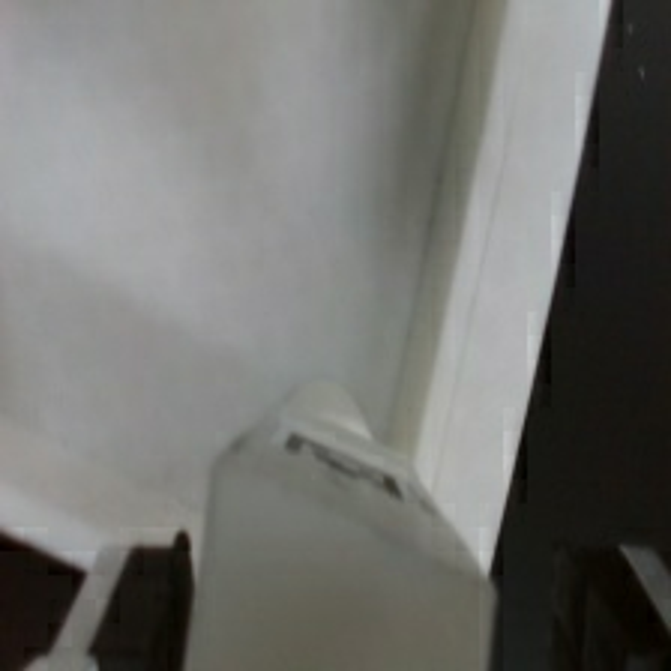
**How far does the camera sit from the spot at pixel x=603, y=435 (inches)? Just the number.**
6.5

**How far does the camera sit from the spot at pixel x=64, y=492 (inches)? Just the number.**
4.8

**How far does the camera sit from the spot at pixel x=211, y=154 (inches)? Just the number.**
5.5

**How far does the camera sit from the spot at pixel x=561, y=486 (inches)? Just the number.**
6.5

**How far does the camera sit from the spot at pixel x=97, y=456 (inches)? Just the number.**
5.6

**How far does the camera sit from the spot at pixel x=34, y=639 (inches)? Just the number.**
5.7

